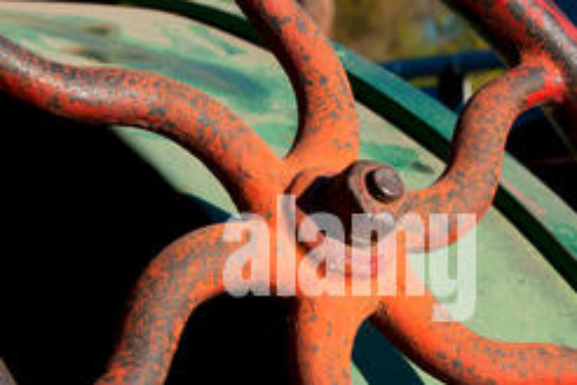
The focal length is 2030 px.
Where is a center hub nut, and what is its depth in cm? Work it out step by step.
Location: (360, 200)
Endpoints: (303, 198), (402, 203)
Size in the image = √((402 - 303)² + (203 - 198)²) = 99 px
Physical size ≈ 3.9 cm
Depth = focal length · physical size / size in the image = 2030 · 3.9 / 99 = 80.0 cm
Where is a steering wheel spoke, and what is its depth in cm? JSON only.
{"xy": [282, 26], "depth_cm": 86.9}
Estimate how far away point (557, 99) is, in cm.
95.0
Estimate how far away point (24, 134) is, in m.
1.105
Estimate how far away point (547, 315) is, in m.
1.117
